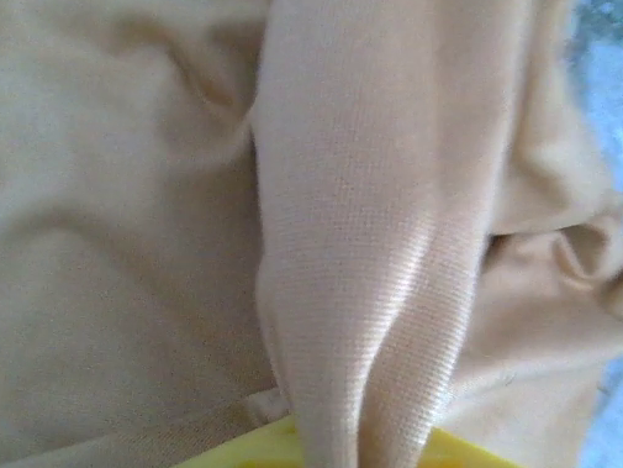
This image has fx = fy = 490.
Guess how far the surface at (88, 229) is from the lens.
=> Measured from the camera, the surface at (88, 229) is 12.2 centimeters away.
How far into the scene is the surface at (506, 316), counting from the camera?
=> The surface at (506, 316) lies at roughly 15.5 centimeters from the camera.
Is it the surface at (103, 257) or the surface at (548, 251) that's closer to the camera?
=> Of the surface at (103, 257) and the surface at (548, 251), nearest the camera position is the surface at (103, 257).
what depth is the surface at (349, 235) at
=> Relative to the camera, the surface at (349, 235) sits at a depth of 6.5 centimeters.
